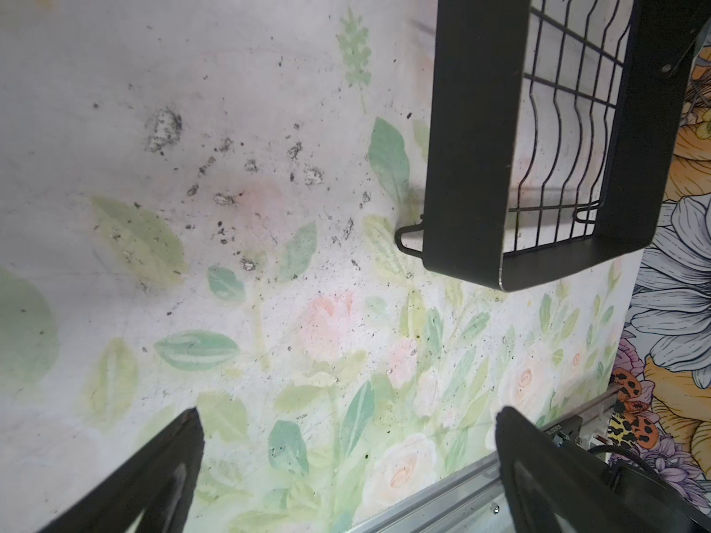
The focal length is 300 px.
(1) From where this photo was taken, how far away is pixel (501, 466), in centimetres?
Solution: 9.7 cm
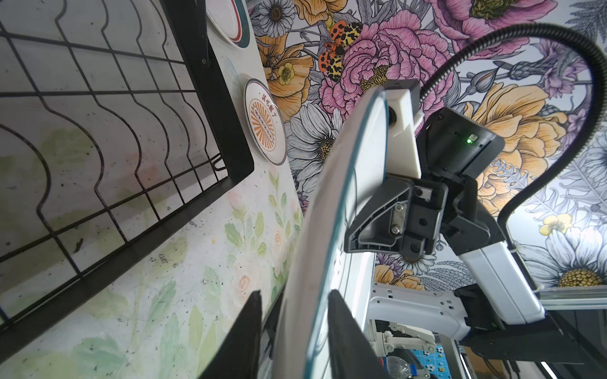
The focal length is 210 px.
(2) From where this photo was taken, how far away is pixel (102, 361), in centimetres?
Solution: 17.5 cm
